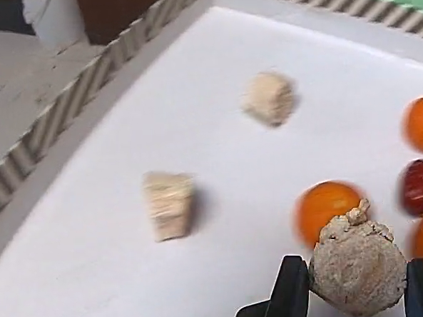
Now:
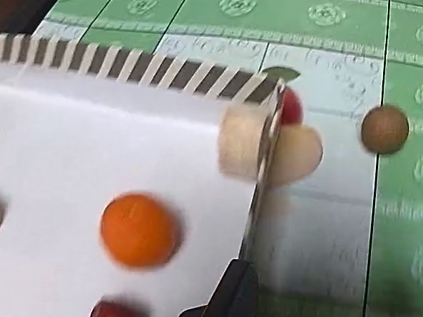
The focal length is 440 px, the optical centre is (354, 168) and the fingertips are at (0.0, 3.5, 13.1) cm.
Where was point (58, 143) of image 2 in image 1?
[335, 65]
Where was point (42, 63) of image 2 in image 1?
[310, 3]
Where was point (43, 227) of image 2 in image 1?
[334, 118]
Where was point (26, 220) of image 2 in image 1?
[317, 112]
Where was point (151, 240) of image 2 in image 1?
out of view
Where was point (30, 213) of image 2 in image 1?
[319, 107]
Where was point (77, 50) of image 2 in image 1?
out of view
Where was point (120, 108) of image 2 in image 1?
[386, 51]
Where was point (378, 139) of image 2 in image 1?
out of view
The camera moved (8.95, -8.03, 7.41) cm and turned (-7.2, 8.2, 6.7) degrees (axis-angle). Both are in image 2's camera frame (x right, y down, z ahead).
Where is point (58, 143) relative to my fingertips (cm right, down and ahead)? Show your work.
In image 1: (335, 65)
Lens distortion: too large to triangulate
Estimated depth ≈ 18.1 cm
Right of the camera ≈ -14.6 cm
Down from the camera ≈ -1.2 cm
Offset = (right, down, depth) - fingertips = (-14.6, -1.2, 18.1) - (0.0, 3.5, 13.1) = (-14.6, -4.7, 5.0) cm
Between the fingers? no
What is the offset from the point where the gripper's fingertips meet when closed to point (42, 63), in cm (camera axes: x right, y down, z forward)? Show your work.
In image 1: (310, 3)
Lens distortion: too large to triangulate
Estimated depth ≈ 17.9 cm
Right of the camera ≈ -16.0 cm
Down from the camera ≈ -5.3 cm
Offset = (right, down, depth) - fingertips = (-16.0, -5.3, 17.9) - (0.0, 3.5, 13.1) = (-16.0, -8.8, 4.8) cm
Between the fingers? no
